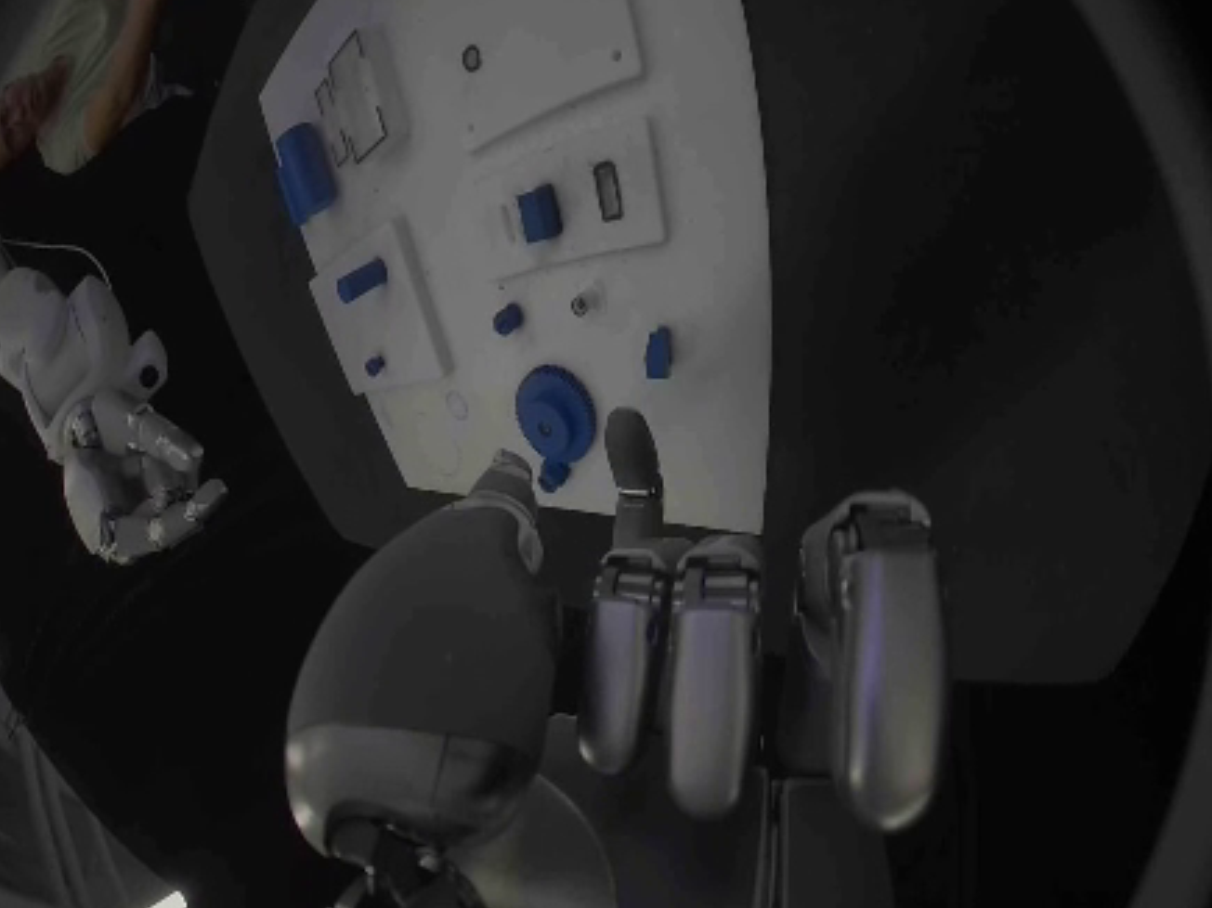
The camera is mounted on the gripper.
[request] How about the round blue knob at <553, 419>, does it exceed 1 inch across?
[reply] yes
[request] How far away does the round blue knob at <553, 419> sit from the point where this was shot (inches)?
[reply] 9.8 inches
